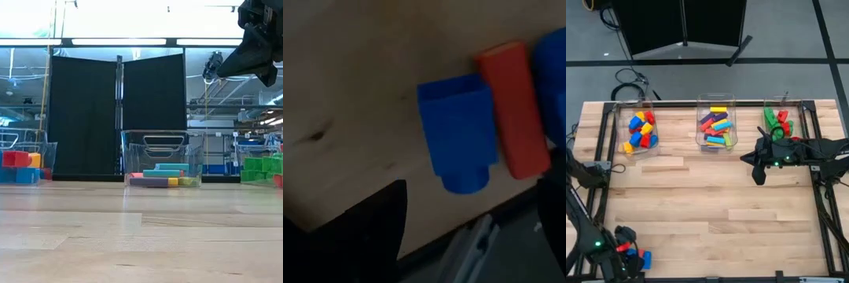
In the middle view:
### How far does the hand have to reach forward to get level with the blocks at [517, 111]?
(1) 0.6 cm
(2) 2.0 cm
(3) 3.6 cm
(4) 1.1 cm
(3) 3.6 cm

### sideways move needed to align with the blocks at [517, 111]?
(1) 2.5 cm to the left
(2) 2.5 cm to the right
(2) 2.5 cm to the right

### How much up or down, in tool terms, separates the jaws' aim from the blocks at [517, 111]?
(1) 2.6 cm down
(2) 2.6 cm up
(2) 2.6 cm up

